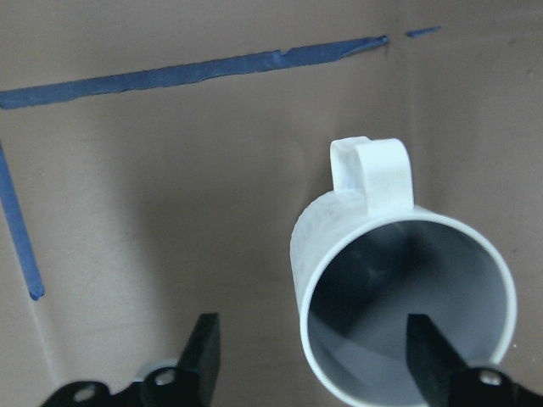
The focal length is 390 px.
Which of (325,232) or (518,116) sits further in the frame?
(518,116)

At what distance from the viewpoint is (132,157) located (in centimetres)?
24.3

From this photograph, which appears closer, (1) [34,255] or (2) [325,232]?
(2) [325,232]

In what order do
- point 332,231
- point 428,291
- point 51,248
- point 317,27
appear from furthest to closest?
point 51,248, point 317,27, point 428,291, point 332,231

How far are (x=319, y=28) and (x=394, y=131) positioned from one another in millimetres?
77

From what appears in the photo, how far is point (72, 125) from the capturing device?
0.780ft

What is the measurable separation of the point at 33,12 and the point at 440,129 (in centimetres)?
25.1

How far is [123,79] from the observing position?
0.232 m

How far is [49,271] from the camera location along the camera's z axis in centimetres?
25.7

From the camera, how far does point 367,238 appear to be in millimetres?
233

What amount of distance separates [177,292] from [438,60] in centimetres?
22.0

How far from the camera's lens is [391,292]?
0.751ft

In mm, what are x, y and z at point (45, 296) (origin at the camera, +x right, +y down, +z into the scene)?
(-153, 62, 260)

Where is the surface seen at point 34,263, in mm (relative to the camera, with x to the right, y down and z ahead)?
(-155, 39, 252)

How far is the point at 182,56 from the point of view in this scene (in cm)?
23.1

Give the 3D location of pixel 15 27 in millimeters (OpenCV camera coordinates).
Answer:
(-150, -101, 225)

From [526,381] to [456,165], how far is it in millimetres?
173

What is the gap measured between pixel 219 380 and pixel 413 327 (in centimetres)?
17.7

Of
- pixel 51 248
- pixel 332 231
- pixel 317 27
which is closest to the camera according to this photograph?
pixel 332 231

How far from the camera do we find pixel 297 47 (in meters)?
0.232

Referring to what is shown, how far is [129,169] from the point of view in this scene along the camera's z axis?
244mm

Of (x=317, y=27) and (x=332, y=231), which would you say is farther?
(x=317, y=27)

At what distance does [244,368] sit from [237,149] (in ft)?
0.497
